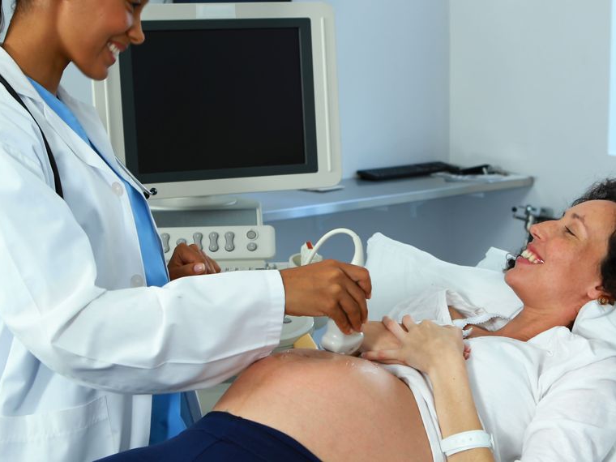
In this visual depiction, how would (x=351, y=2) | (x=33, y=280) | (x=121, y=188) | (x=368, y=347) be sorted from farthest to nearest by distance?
(x=351, y=2), (x=368, y=347), (x=121, y=188), (x=33, y=280)

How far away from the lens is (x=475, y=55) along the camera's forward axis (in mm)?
3367

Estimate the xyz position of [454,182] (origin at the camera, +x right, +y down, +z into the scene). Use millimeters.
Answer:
(528, -174, 3085)

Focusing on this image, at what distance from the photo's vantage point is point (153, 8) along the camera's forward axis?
2.11m

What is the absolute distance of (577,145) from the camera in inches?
119

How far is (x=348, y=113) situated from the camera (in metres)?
3.30

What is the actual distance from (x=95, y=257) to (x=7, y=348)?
17 centimetres

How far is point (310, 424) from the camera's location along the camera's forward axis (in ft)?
4.26

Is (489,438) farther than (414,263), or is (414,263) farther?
(414,263)

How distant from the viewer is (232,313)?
1157mm

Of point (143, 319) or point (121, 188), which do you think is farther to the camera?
point (121, 188)

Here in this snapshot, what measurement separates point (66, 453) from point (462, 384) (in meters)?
0.62

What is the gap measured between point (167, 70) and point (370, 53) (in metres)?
1.32

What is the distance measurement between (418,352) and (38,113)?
29.1 inches

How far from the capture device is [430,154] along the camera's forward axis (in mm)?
3536

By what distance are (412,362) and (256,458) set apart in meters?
0.39

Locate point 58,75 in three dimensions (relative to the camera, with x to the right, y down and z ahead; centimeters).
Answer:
(-38, -24, 134)

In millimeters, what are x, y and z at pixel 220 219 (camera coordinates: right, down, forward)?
(-226, -30, 2250)

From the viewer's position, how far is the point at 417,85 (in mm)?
3423

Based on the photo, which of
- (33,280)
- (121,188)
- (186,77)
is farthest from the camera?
(186,77)

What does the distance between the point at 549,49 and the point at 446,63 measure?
1.73 ft

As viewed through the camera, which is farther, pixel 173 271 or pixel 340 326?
pixel 173 271

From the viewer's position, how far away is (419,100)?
345cm
